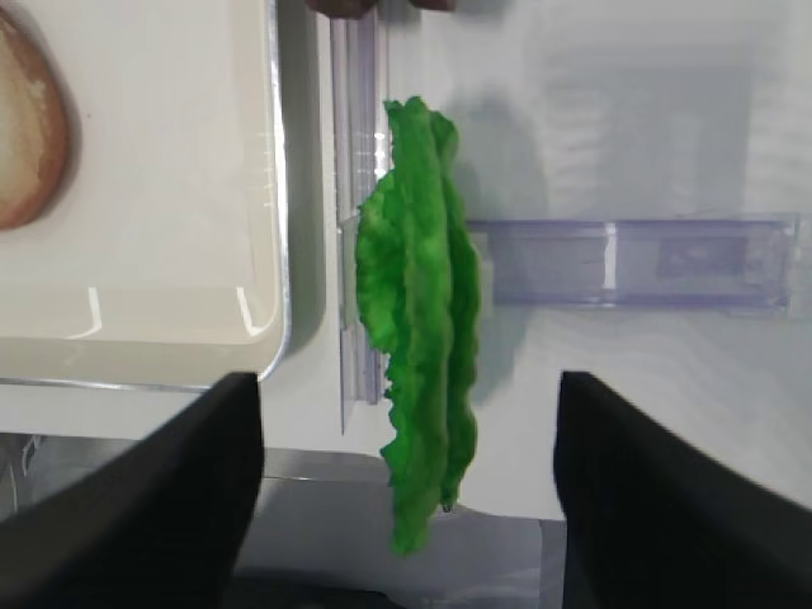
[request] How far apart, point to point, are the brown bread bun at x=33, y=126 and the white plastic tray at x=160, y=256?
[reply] 6.5 centimetres.
